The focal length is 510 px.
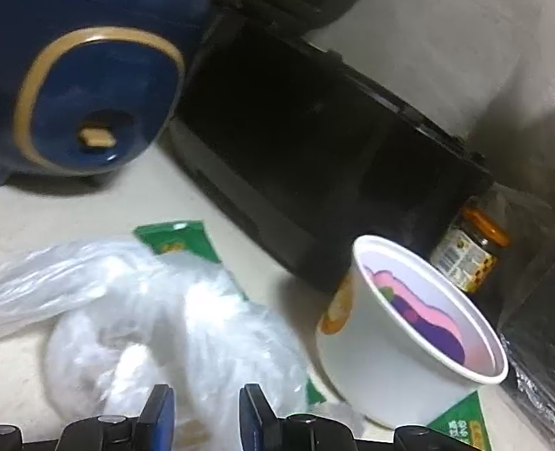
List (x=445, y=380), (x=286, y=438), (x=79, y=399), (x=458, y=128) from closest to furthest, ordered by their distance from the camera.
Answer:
(x=286, y=438)
(x=79, y=399)
(x=445, y=380)
(x=458, y=128)

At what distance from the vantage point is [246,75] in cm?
44.0

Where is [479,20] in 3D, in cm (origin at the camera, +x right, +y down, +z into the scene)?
(28.1, -27.9, 60.8)

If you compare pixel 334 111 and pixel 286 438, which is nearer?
pixel 286 438

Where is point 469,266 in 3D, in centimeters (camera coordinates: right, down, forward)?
(22.4, 4.3, 55.5)

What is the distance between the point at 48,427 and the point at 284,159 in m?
0.288

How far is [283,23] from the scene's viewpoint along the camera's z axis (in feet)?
1.882

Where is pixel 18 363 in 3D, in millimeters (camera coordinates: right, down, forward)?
(-123, 65, 211)

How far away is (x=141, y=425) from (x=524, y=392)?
48.5cm

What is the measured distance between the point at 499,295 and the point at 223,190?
14.67 inches

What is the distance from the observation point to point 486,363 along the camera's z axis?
1.120 ft

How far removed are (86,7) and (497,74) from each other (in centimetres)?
53.7

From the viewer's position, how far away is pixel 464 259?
0.554 metres

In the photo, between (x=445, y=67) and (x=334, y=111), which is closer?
(x=334, y=111)

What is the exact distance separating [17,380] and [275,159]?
0.916 feet

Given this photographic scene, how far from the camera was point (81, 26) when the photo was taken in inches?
10.10

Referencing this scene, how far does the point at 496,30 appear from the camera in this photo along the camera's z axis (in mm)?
599

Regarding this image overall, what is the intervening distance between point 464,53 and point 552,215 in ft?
0.794

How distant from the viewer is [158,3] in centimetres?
28.7

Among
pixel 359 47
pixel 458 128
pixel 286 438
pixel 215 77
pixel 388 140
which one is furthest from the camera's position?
pixel 359 47

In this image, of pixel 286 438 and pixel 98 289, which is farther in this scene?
pixel 98 289

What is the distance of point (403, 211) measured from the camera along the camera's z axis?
16.21 inches

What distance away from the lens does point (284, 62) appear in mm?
416
